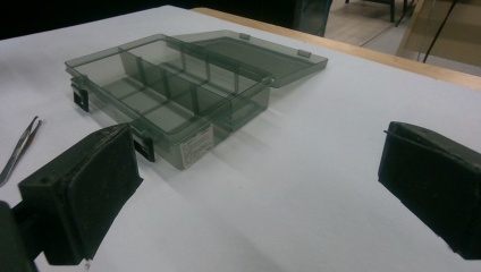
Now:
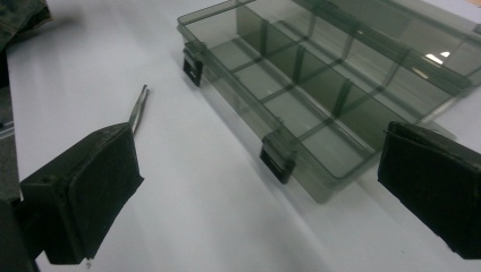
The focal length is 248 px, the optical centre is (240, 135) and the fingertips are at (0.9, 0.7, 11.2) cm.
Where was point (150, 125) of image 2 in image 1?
[40, 144]
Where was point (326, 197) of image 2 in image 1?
[180, 161]
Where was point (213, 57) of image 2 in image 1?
[96, 85]
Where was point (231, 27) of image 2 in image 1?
[119, 69]
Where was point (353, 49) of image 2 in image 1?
[211, 71]
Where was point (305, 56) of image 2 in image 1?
[172, 77]
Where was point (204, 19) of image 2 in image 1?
[91, 63]
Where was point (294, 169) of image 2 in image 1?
[153, 145]
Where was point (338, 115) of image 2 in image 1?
[198, 112]
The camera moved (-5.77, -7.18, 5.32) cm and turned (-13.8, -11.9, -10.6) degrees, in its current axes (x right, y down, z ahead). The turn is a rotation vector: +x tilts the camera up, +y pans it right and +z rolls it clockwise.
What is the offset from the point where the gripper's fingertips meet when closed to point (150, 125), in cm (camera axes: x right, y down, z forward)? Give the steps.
Match in image 1: (40, 144)
Lens distortion: small
With the camera's turn undone = (40, 144) rotated by (13.8, 11.9, 10.6) degrees = (115, 57)
Disparity in y = 57 - 125 = -68 px
Pixels from centre = 57 - 135 = -78 px
Depth = (focal length * move down - pixels from centre * move ahead) / disparity = (248 * (-7.18) - (-78) * 5.32) / (-68) = (-1780.64 - (-414.96)) / (-68) = -1365.68 / (-68) = 20.1 cm
Right of the camera = (x - centre x) * depth / focal length = (150 - 240) * 20.1 / 248 = -7.3 cm
Down from the camera = (y - centre y) * depth / focal length = (125 - 135) * 20.1 / 248 = -0.8 cm
From the fingertips = (right, down, depth) - fingertips = (-7.3, -0.8, 20.1) - (0.9, 0.7, 11.2) = (-8.2, -1.5, 8.9) cm
Between the fingers? no
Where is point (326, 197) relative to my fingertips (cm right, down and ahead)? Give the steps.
Match in image 1: (180, 161)
Lens distortion: small
With the camera's turn undone = (180, 161) rotated by (13.8, 11.9, 10.6) degrees = (234, 95)
Disparity in y = 95 - 197 = -102 px
Pixels from centre = 95 - 135 = -40 px
Depth = (focal length * move down - pixels from centre * move ahead) / disparity = (248 * (-7.18) - (-40) * 5.32) / (-102) = (-1780.64 - (-212.8)) / (-102) = -1567.84 / (-102) = 15.4 cm
Right of the camera = (x - centre x) * depth / focal length = (326 - 240) * 15.4 / 248 = 5.3 cm
Down from the camera = (y - centre y) * depth / focal length = (197 - 135) * 15.4 / 248 = 3.9 cm
From the fingertips = (right, down, depth) - fingertips = (5.3, 3.9, 15.4) - (0.9, 0.7, 11.2) = (4.4, 3.2, 4.2) cm
Between the fingers? no
